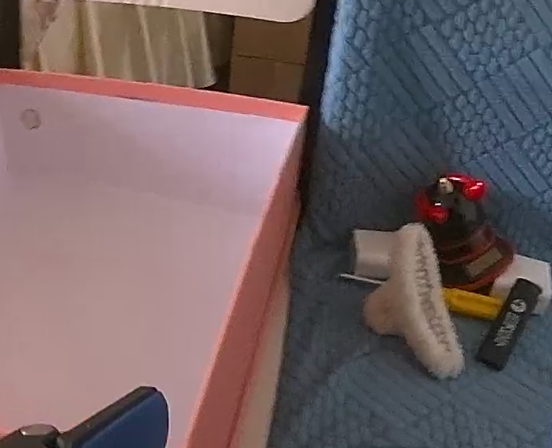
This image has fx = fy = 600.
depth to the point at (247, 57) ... 119.4 centimeters
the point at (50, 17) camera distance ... 63.8 centimeters
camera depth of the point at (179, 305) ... 45.5 centimeters
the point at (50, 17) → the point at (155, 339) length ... 42.9 centimeters
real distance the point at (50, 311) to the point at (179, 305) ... 10.3 centimeters
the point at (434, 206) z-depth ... 46.5 centimeters
